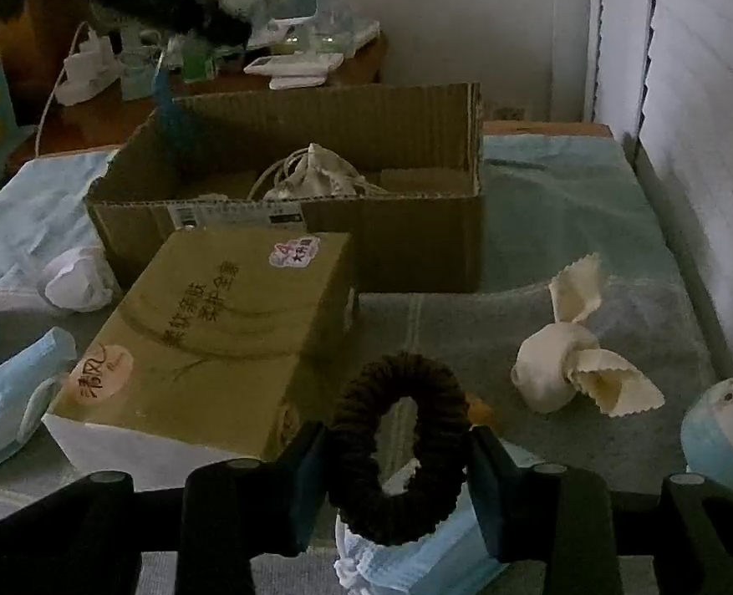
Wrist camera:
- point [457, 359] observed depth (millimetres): 296
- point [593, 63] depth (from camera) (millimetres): 875
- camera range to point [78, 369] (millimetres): 234
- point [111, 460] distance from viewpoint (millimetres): 222
